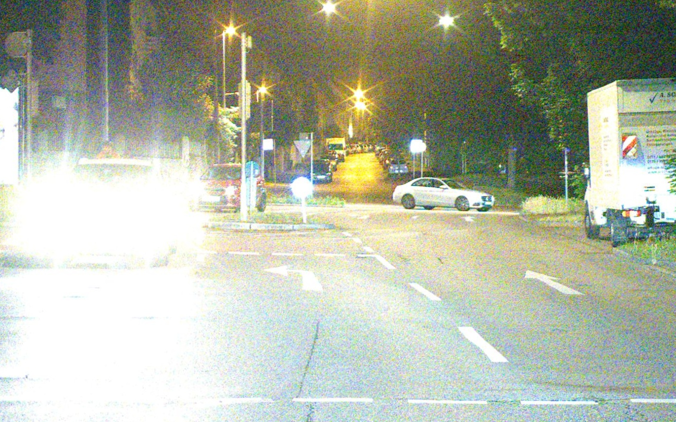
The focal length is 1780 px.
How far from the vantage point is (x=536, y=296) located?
2095cm

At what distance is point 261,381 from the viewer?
41.3 feet

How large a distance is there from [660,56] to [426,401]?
31.9m

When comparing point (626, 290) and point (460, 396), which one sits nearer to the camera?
point (460, 396)

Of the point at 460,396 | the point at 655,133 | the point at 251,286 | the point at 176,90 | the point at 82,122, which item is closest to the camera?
the point at 460,396

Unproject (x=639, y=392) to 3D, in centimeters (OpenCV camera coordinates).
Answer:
(207, 124, 1223)

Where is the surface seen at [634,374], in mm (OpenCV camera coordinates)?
(2193, 1207, 13185)

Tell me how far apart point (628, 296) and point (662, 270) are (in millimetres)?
5732

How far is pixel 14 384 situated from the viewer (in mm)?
12346

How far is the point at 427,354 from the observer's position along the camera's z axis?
1464 centimetres

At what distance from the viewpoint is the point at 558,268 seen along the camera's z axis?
27.0 m

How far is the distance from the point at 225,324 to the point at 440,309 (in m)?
2.80

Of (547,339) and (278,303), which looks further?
(278,303)

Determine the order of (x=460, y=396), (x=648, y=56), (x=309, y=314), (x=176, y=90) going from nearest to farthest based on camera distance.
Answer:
(x=460, y=396) < (x=309, y=314) < (x=648, y=56) < (x=176, y=90)

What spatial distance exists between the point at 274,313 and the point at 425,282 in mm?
5314

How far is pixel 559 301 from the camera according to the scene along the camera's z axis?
20.3m

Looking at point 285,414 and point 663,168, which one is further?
point 663,168

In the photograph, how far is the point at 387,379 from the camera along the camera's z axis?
1274 cm

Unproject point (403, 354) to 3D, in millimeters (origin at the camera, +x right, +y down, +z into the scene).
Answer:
(541, 1169, 14638)

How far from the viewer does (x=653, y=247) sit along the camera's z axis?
96.7 ft

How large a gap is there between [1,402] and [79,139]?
5732 centimetres

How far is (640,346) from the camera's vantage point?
15.3 meters

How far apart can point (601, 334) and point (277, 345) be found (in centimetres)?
324
